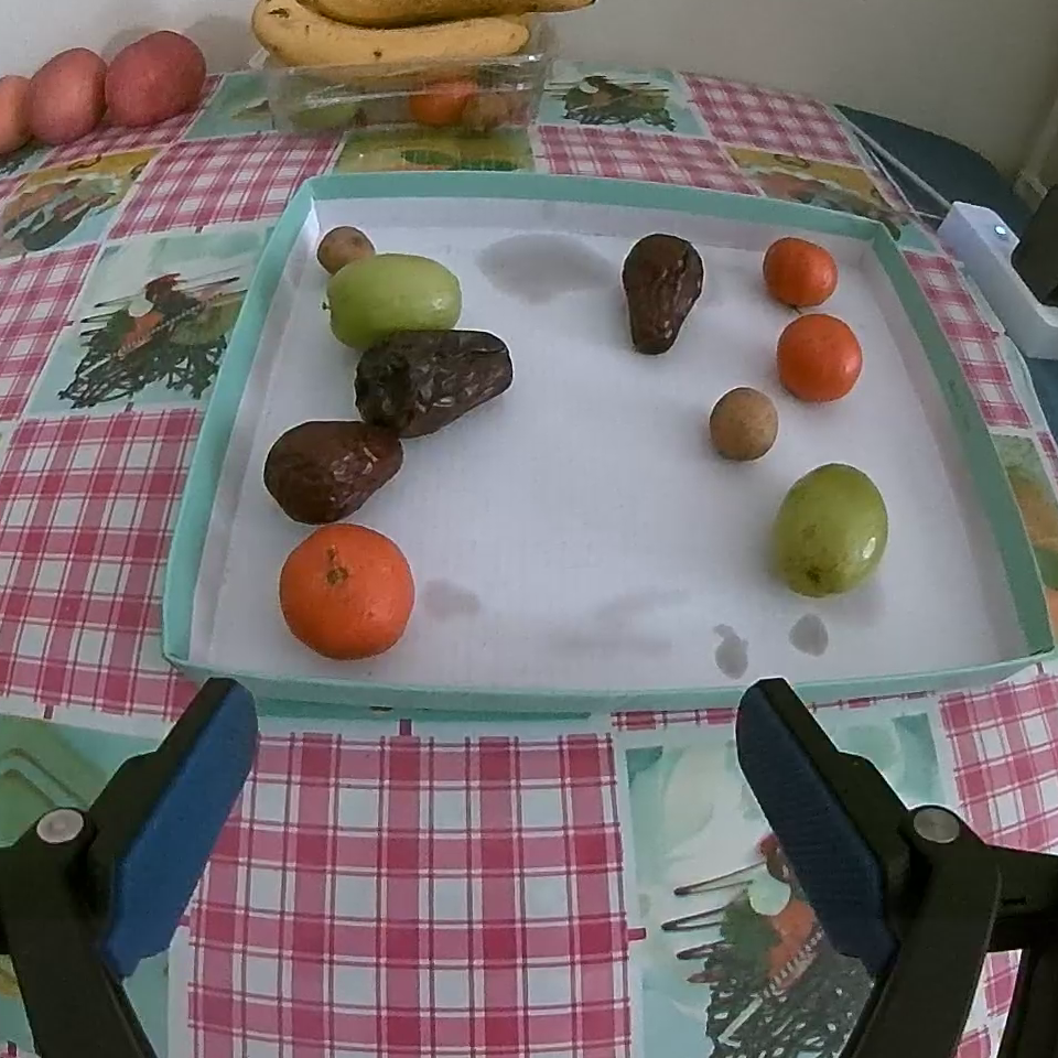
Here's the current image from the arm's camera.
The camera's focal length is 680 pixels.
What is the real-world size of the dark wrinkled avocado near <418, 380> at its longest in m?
0.054
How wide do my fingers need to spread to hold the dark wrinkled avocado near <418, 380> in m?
0.034
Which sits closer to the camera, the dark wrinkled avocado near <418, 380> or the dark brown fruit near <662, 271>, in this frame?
dark wrinkled avocado
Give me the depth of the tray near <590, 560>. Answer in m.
0.215
